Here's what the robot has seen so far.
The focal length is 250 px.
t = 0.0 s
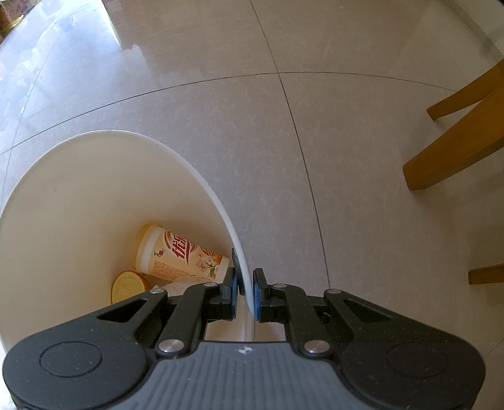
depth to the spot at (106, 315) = 6.6 cm
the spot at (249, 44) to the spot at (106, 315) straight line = 80.7 cm
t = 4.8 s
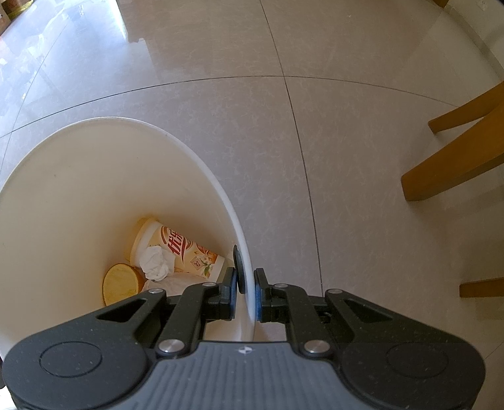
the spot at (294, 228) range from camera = 49.0 cm
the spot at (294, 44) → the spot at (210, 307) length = 87.0 cm
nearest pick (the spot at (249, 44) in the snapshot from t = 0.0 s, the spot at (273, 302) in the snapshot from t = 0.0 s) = the spot at (273, 302) in the snapshot from t = 0.0 s
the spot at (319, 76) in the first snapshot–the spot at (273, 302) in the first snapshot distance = 70.9 cm
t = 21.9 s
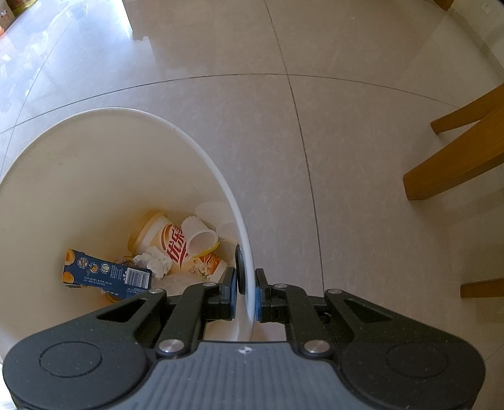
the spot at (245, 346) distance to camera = 5.7 cm
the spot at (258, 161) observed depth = 54.6 cm
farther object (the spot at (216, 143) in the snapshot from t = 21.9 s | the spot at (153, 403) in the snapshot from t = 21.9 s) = the spot at (216, 143) in the snapshot from t = 21.9 s
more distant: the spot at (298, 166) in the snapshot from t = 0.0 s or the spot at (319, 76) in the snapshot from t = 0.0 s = the spot at (319, 76) in the snapshot from t = 0.0 s
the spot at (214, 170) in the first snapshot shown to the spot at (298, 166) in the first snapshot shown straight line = 18.4 cm
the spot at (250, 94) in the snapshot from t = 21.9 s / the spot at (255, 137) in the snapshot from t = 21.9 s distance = 14.3 cm
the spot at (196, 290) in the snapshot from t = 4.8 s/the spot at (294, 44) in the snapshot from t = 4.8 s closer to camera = the spot at (196, 290) in the snapshot from t = 4.8 s
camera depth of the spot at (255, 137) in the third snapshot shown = 56.4 cm
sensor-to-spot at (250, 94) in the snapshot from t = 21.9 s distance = 60.6 cm
